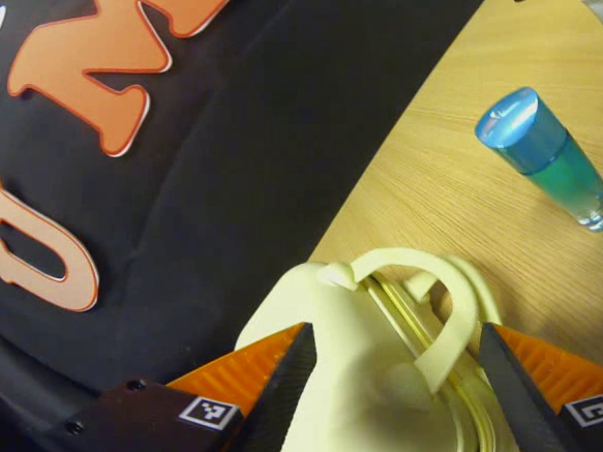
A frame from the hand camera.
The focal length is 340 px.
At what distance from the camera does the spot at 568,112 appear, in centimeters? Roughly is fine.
24 centimeters
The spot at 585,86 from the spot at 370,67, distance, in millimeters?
383 millimeters
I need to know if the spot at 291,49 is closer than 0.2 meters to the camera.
nope
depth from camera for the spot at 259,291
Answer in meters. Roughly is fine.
0.69 meters
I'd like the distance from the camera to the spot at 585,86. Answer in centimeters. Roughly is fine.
22 centimeters
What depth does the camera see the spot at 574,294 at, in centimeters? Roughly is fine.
18 centimeters
